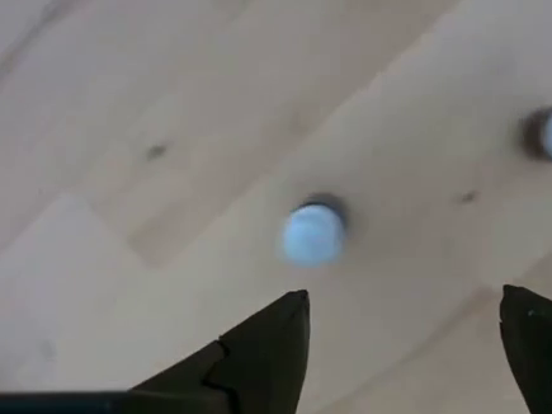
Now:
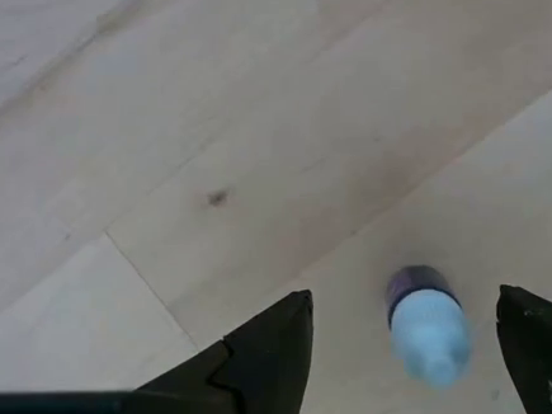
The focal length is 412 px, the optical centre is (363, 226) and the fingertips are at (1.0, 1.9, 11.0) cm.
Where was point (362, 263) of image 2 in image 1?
[277, 193]
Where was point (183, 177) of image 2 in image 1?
[129, 135]
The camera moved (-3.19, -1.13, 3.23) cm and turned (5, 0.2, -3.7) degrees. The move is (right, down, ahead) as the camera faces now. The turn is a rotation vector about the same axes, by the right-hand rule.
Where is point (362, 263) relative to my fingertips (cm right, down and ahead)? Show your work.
In image 1: (277, 193)
Lens distortion: small
With the camera's turn undone = (277, 193) rotated by (-5, -0.2, 3.7) degrees = (277, 223)
Shift in x = 277 − 362 = -85 px
Pixels from centre = 277 − 363 = -86 px
Depth = (focal length × move right − pixels from centre × move ahead) / shift = (412 × (-3.19) − (-86) × 3.23) / (-85) = (-1314.28 − (-277.78)) / (-85) = -1036.5 / (-85) = 12.2 cm
Right of the camera = (x − centre x) × depth / focal length = (362 − 363) × 12.2 / 412 = 0.0 cm
Down from the camera = (y − centre y) × depth / focal length = (263 − 226) × 12.2 / 412 = 1.1 cm
Offset = (right, down, depth) − fingertips = (0.0, 1.1, 12.2) − (1.0, 1.9, 11.0) = (-1.0, -0.8, 1.2) cm
Would closing now pinch that exact spot? maybe
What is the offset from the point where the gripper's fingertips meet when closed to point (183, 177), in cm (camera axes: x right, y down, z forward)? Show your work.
In image 1: (129, 135)
Lens distortion: small
With the camera's turn undone = (129, 135) rotated by (-5, -0.2, 3.7) degrees = (136, 157)
Shift in x = 136 − 183 = -47 px
Pixels from centre = 136 − 363 = -227 px
Depth = (focal length × move right − pixels from centre × move ahead) / shift = (412 × (-3.19) − (-227) × 3.23) / (-47) = (-1314.28 − (-733.21)) / (-47) = -581.07 / (-47) = 12.4 cm
Right of the camera = (x − centre x) × depth / focal length = (183 − 363) × 12.4 / 412 = -5.4 cm
Down from the camera = (y − centre y) × depth / focal length = (177 − 226) × 12.4 / 412 = -1.5 cm
Offset = (right, down, depth) − fingertips = (-5.4, -1.5, 12.4) − (1.0, 1.9, 11.0) = (-6.4, -3.4, 1.4) cm
Would closing now pinch that exact spot? no
